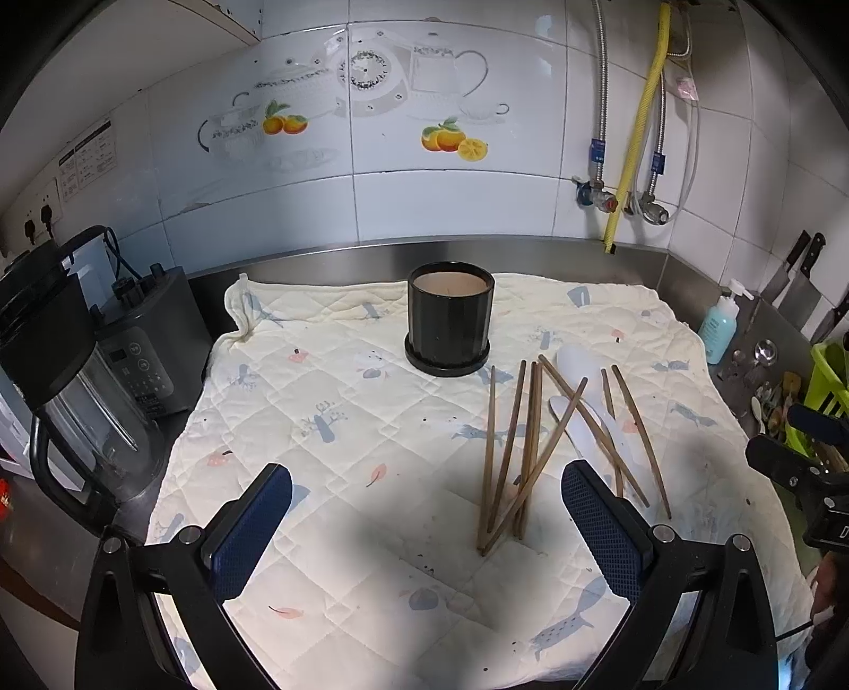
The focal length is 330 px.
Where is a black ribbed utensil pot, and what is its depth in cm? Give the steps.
Position in the image: (450, 324)
Endpoints: (407, 317), (490, 321)
Apparent size = √((490 - 407)² + (321 - 317)²) = 83 px
True size ≈ 9.7 cm
Depth = focal length × true size / apparent size = 330 × 9.7 / 83 = 38.6 cm
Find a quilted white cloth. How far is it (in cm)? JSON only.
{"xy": [340, 424], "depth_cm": 34.5}
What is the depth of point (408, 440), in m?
0.33
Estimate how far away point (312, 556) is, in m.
0.23
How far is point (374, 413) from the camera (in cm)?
35.9
